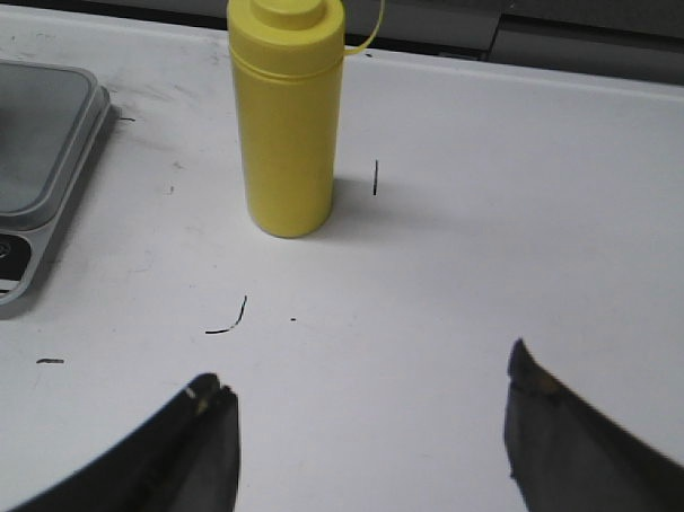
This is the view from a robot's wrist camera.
**Question:** Should you shift left or right to be lined up with the bottle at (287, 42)?
A. right B. left
**Answer:** B

**Question:** If the gripper moves 8.8 cm in the direction it points, is it still short of the bottle, or not?
A. Yes B. No
**Answer:** A

**Question:** The scale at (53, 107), relative to the gripper: left side or right side?
A. left B. right
**Answer:** A

